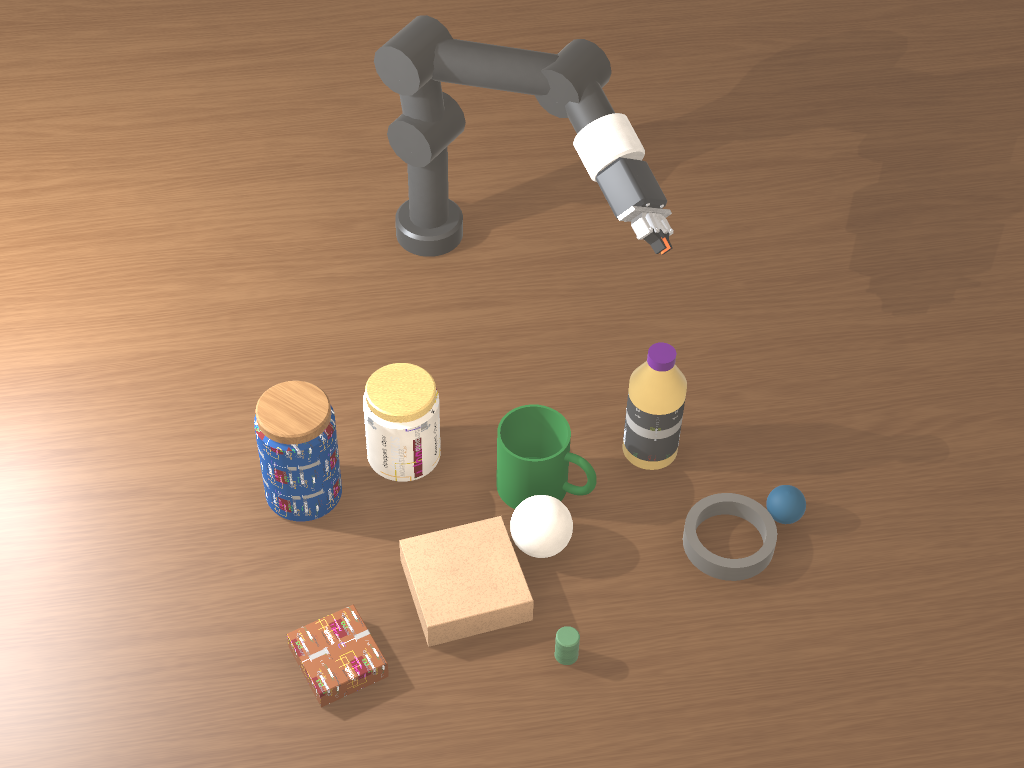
Measured from the camera, the point at x=374, y=440 is 1.78 m away.
Comparing how far the ball at x=786, y=504 and the point at x=1015, y=232 are from the camera, the farther is the point at x=1015, y=232.
Of the two, the box at x=337, y=655 and the point at x=574, y=377, the one nearest the camera is the box at x=337, y=655.
